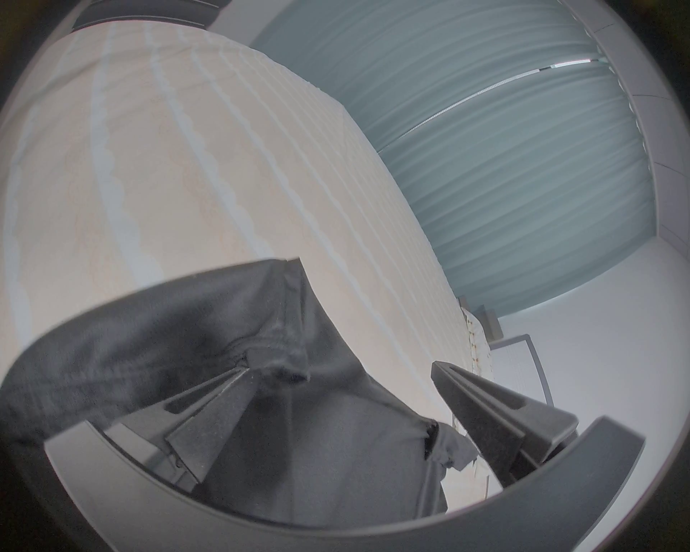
When the point at (325, 111) and the point at (242, 328) are compared by distance to the camera, the closer is the point at (242, 328).
From where the picture was taken, the point at (331, 232) is about 21.6 cm away.
The estimated distance from the point at (372, 219) to the point at (209, 185) is 29.0 cm.
Ranking the point at (301, 218) and the point at (480, 167) by depth, the farther comes out as the point at (480, 167).
